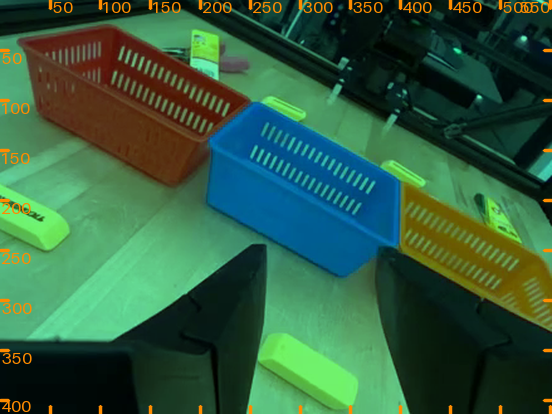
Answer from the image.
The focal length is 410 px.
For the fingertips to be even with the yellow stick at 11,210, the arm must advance 4.7 in.
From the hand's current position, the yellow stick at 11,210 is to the left.
